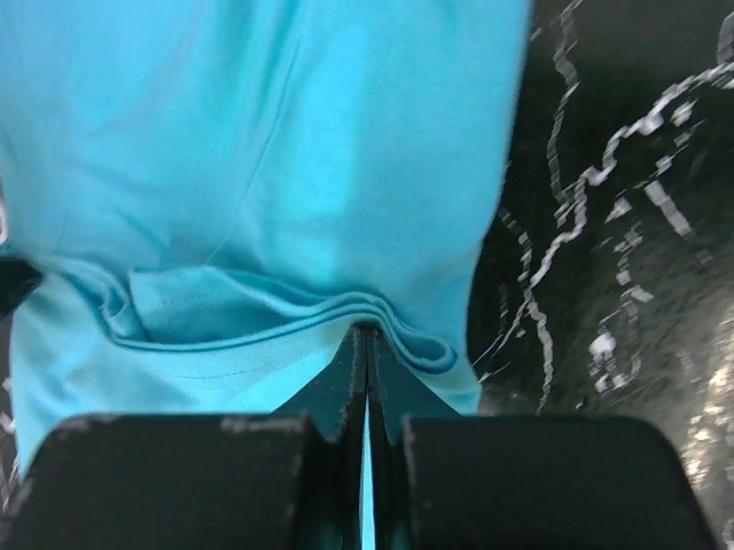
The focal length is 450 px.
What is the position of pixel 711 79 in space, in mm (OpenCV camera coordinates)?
(90, -53, 118)

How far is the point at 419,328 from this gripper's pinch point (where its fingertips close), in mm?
18

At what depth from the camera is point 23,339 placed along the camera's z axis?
0.648ft

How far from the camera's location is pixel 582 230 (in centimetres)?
13.4

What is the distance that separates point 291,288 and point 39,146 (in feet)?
0.404

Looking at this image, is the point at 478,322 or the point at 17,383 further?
the point at 17,383

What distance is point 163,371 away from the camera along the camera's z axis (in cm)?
17.2

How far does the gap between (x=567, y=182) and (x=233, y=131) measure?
0.110 metres

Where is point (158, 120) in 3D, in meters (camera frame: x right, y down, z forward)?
(-0.077, -0.057, 0.161)

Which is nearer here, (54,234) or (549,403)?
(549,403)

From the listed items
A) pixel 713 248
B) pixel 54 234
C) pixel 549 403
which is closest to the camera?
pixel 713 248

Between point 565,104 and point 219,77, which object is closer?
point 565,104

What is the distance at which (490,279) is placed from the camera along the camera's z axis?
5.72 inches

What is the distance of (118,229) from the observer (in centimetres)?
17.6

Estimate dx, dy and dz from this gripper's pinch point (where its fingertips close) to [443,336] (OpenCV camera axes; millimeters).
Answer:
(26, -1, 0)

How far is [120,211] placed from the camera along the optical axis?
17.4 centimetres

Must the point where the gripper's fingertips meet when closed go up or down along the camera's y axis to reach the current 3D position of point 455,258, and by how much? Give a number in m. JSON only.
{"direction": "up", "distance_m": 0.026}

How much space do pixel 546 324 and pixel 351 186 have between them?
0.251 ft

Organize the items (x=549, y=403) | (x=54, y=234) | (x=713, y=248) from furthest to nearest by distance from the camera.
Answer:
(x=54, y=234) → (x=549, y=403) → (x=713, y=248)

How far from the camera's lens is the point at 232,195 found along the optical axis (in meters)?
0.159

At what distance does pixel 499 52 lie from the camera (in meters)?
0.130

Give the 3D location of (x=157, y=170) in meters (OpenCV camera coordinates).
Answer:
(-0.079, -0.041, 0.166)

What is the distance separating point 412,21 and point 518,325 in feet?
0.325

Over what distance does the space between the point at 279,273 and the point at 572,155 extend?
10.1 cm

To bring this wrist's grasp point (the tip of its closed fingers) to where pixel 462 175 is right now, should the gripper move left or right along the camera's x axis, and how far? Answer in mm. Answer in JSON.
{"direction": "right", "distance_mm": 30}

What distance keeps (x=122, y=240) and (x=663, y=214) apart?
188 millimetres

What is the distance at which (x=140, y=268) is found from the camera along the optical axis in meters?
0.175
